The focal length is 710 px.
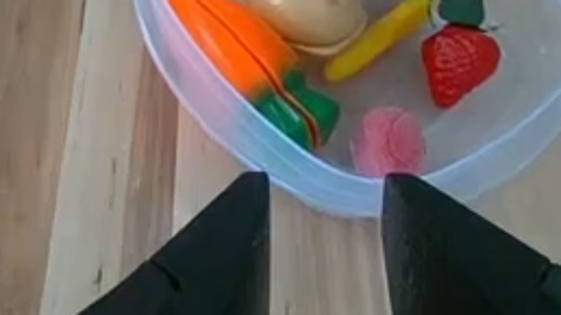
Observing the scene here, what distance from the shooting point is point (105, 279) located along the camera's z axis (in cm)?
26.2

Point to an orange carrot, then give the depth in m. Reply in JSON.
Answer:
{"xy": [235, 44], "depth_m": 0.270}

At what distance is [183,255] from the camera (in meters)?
0.078

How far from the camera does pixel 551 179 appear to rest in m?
0.308

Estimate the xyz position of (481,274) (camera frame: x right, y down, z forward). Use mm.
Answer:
(21, 12, 74)

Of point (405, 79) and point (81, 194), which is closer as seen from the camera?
point (81, 194)

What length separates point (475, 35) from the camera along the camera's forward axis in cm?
29.9

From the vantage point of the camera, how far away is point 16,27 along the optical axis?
0.996 feet

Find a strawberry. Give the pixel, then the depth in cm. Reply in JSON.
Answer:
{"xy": [457, 64], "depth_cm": 29.6}

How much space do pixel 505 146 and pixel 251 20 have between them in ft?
0.376

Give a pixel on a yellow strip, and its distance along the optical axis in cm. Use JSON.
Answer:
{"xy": [377, 35], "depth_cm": 31.0}

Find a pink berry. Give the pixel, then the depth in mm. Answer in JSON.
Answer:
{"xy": [390, 142], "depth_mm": 278}

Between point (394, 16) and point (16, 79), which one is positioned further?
point (394, 16)

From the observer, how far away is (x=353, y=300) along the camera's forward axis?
270mm

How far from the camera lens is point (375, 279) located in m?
0.275

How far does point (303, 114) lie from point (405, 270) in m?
0.182

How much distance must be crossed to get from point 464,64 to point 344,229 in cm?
8.6

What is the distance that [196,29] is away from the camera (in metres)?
0.272

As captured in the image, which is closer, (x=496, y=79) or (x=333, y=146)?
(x=333, y=146)

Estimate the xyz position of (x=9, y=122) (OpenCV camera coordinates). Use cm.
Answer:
(-10.9, -1.4, 28.2)

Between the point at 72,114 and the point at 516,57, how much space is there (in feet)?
0.681
